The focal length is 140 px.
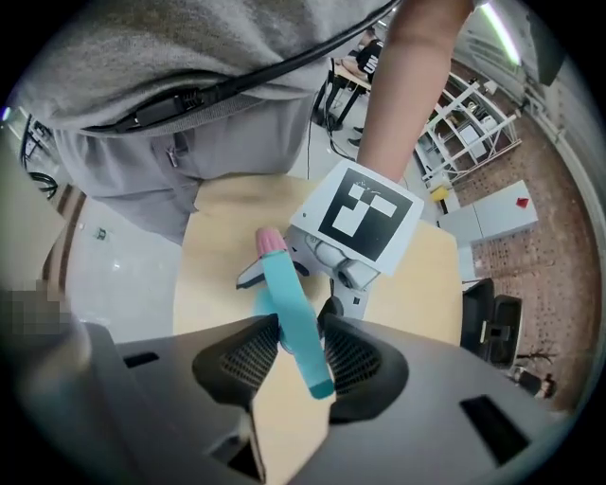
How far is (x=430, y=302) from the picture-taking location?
1.136 ft

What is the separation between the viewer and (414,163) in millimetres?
2198

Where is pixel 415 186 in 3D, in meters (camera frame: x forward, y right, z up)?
(1.948, 1.913, 1.021)

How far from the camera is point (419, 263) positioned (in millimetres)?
365

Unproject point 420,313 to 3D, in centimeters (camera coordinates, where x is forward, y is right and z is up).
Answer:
(32.6, 34.7, -19.3)

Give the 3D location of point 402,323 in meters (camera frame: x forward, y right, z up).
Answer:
(0.300, 0.262, -0.198)

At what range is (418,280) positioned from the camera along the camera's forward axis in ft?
1.141

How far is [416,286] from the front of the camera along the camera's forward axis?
34.1 cm

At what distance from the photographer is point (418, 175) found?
2.094 meters

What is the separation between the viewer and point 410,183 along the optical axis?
1.921m

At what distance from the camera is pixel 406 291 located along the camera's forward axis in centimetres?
32.6

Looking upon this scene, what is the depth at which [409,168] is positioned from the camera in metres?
2.070
